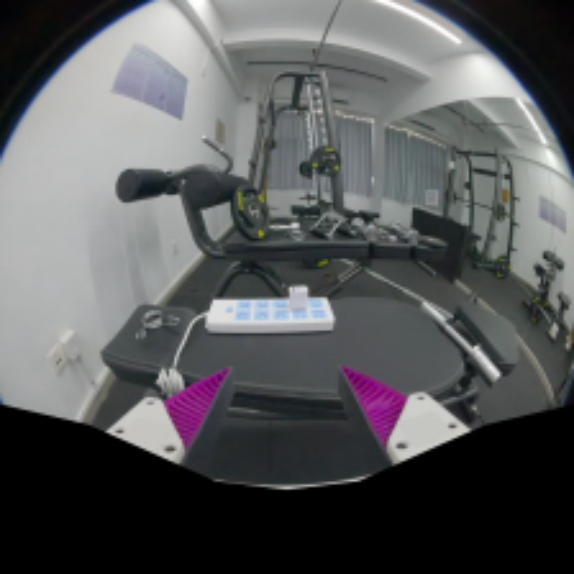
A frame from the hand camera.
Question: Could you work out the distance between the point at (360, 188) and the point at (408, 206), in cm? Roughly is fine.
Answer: roughly 132 cm

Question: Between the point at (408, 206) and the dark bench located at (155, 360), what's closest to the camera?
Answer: the dark bench located at (155, 360)

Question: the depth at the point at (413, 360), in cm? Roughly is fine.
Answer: roughly 42 cm

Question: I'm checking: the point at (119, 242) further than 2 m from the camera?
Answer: no

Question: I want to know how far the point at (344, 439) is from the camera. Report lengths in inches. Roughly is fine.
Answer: roughly 28 in

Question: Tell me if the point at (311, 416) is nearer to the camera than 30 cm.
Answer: no

